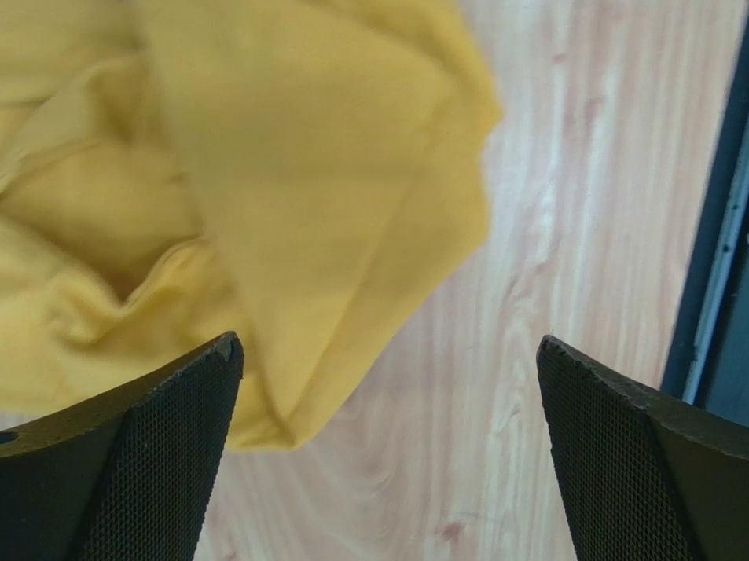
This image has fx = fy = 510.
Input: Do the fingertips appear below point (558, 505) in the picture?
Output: no
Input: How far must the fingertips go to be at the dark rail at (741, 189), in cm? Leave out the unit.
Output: 19.3
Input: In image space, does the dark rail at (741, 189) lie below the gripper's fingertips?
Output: no
